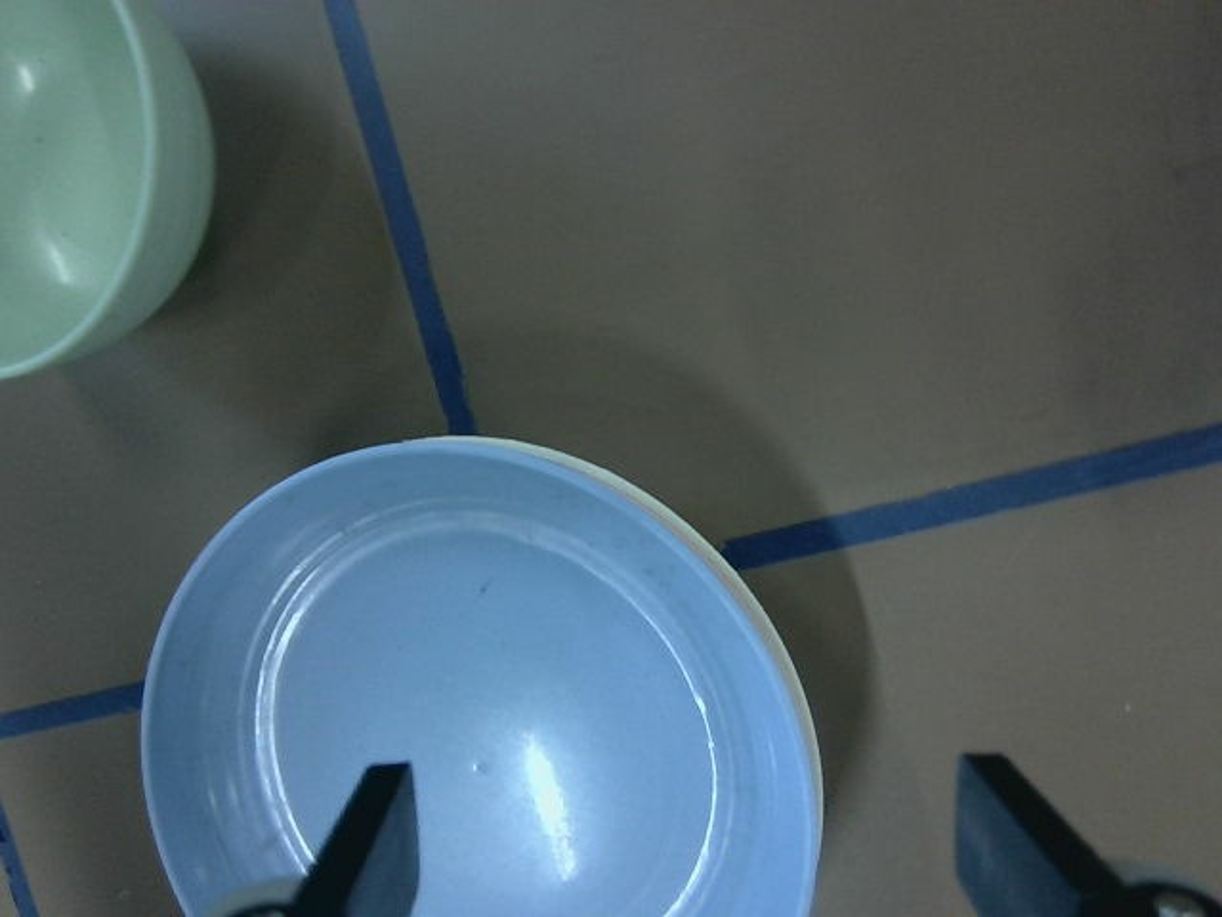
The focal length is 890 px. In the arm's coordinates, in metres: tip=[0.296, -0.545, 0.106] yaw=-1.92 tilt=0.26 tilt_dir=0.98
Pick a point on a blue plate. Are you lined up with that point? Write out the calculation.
Blue plate: pixel (482, 612)
Where the gripper would land: (734, 656)
Gap right in the picture ≈ -0.082 m
Gap up in the picture ≈ 0.005 m
Picture right, in the arm's axes = (cos(yaw), sin(yaw)) = (cos(-1.92), sin(-1.92)) = (-0.342, -0.940)
Picture up, in the arm's axes = (-sin(yaw), cos(yaw)) = (0.940, -0.342)
Move = gap right × picture right + gap up × picture up = -0.082 × (-0.342, -0.940) + 0.005 × (0.940, -0.342) = (0.033, 0.075) m
Target = tip + move = (0.296, -0.545) + (0.033, 0.075) = (0.329, -0.470) m
Distance to move = √(0.033² + 0.075²) = 0.082 m
Lined up (within 0.02 m)? 0.082 ≥ 0.02, so no
